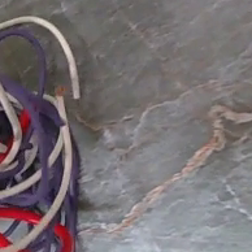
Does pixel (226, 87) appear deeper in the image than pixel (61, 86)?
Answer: No
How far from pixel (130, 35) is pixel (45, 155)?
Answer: Approx. 0.040 meters
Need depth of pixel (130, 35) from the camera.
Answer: Approx. 0.141 meters
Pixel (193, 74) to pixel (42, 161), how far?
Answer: Approx. 0.045 meters
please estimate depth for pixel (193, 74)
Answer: Approx. 0.135 meters
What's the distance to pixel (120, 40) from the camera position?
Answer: Approx. 0.143 meters
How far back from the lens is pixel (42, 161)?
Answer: Approx. 0.133 meters
